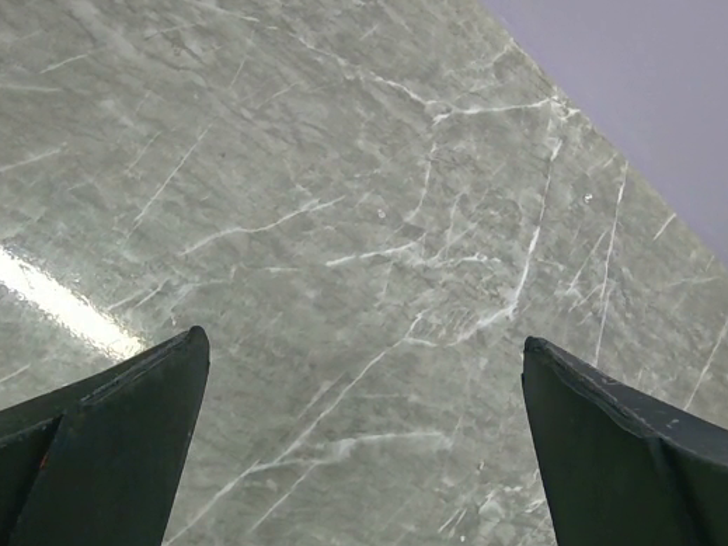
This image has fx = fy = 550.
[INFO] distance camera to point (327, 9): 0.459 m
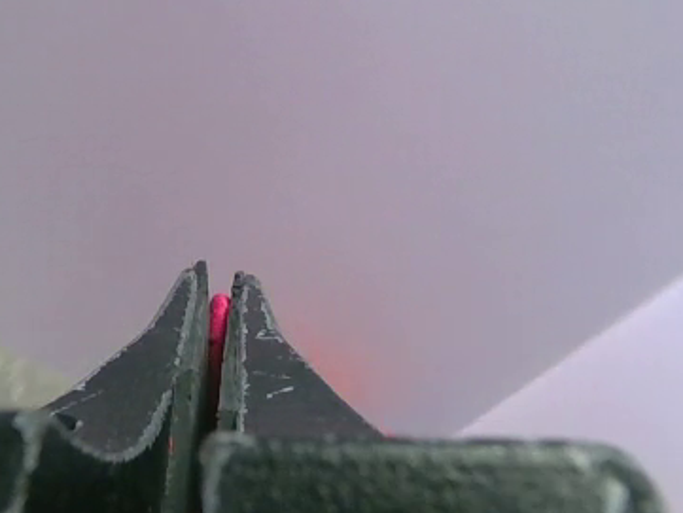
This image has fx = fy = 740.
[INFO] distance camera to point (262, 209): 0.798 m
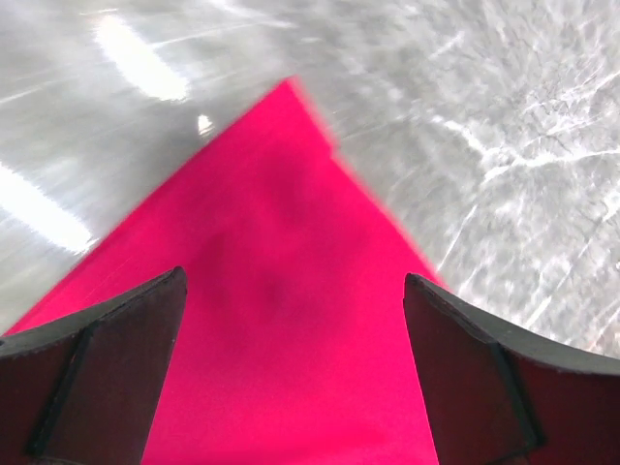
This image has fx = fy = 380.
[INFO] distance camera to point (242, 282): 0.227 m
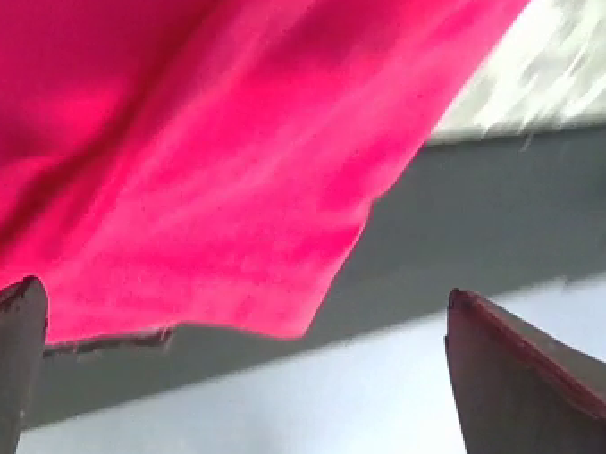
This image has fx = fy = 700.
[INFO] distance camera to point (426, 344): 0.383 m
